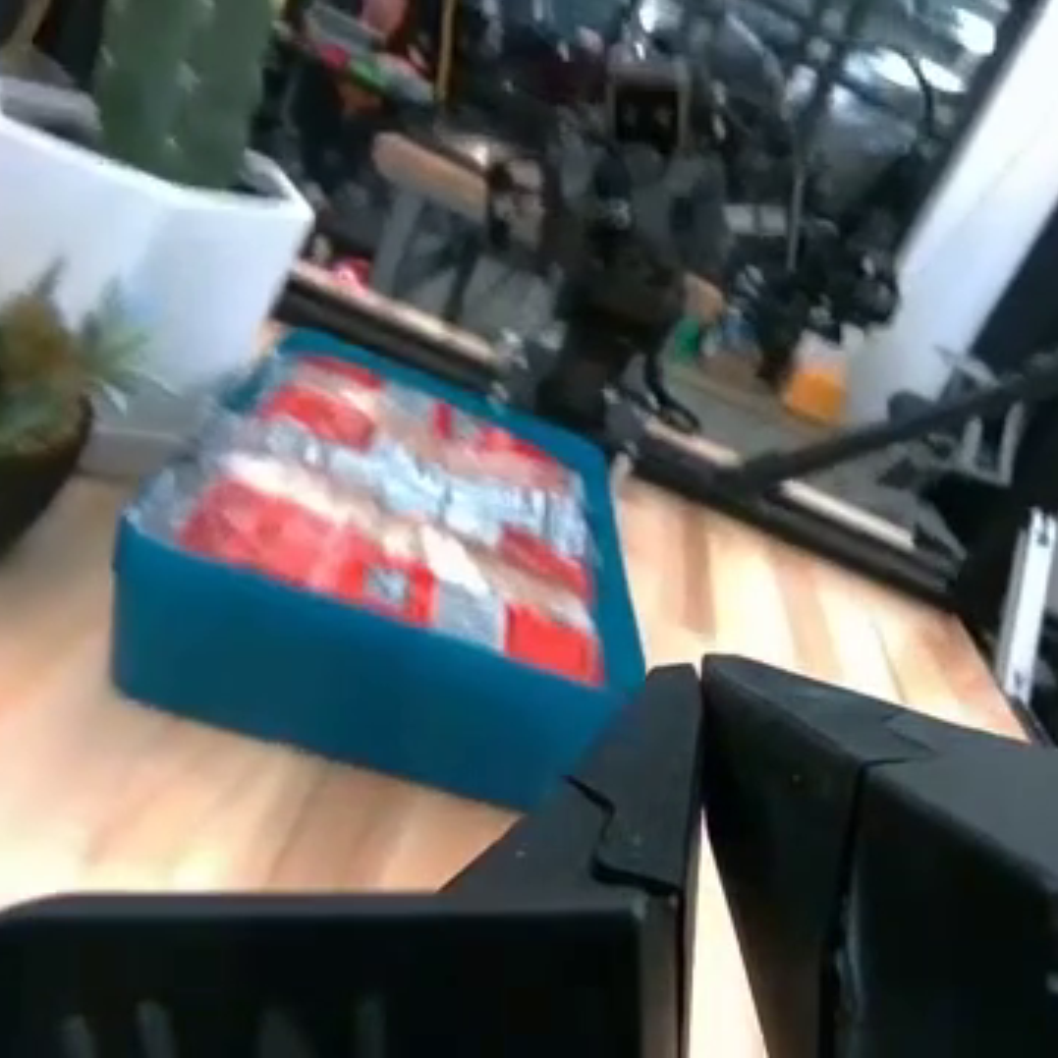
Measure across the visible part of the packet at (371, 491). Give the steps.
Physical span ≈ 16.3 cm
Opposite edges: (207, 437), (588, 563)
Apparent span = √((588 - 207)² + (563 - 437)²) = 401 px
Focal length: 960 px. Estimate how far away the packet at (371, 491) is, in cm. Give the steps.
Distance from the camera = focal length · physical span / apparent span = 960 · 16.3 / 401 = 39.0 cm
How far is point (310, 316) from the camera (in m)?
0.729
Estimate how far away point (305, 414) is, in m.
0.417
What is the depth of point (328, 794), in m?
0.321
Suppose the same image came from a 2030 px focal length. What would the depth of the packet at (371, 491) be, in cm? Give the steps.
Distance from the camera = focal length · physical span / apparent span = 2030 · 16.3 / 401 = 82.5 cm
